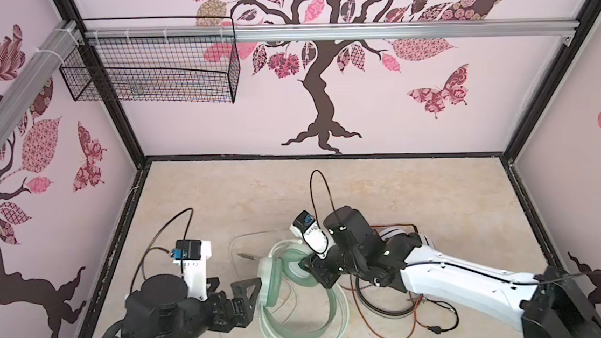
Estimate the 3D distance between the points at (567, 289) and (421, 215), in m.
0.625
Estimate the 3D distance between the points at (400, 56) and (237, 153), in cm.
58.1
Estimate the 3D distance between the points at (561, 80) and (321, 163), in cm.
69.0
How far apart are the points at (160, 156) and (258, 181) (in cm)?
36.7
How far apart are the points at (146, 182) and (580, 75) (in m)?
1.218
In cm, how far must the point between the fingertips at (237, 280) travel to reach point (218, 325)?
10.6
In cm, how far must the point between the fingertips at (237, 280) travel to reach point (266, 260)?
11.8
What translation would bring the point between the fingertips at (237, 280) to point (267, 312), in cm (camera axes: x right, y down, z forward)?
4.5, 8.1, 8.4
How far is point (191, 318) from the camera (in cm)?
55.3
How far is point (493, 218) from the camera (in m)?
1.093
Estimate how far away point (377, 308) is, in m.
0.896
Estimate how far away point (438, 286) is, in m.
0.563
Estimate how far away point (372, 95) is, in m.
1.126
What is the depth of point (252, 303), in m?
0.625
